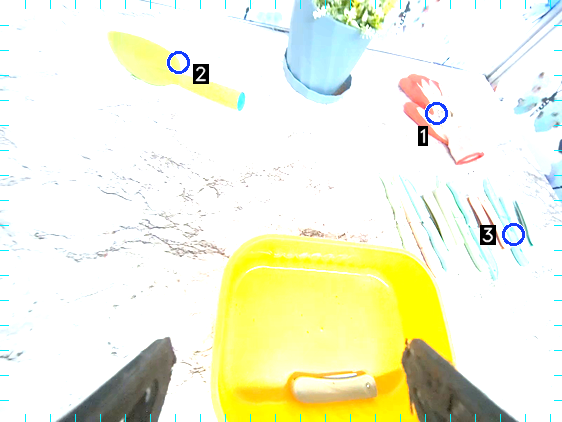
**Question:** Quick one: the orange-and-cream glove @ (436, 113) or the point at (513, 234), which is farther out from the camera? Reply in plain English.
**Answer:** The orange-and-cream glove @ (436, 113) is the farther one.

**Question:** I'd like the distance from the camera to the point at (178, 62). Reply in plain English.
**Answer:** It's about 0.367 meters away.

